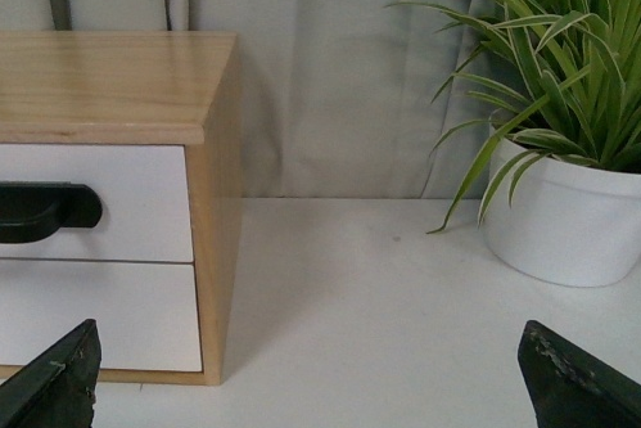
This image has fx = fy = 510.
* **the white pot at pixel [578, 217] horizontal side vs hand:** right
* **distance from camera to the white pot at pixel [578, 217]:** 45.2 cm
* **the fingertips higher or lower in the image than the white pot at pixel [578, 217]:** lower
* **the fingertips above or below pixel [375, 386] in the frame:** above
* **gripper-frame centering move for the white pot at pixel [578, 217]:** right by 27.7 cm, down by 15.7 cm
